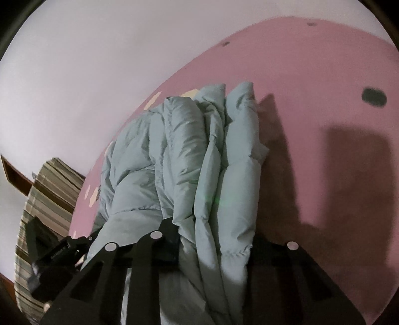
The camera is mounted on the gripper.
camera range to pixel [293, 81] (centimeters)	15
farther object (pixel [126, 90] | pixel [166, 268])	pixel [126, 90]
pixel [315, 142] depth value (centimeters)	10
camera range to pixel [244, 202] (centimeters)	8
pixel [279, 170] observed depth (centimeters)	12
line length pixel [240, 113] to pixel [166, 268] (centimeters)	12
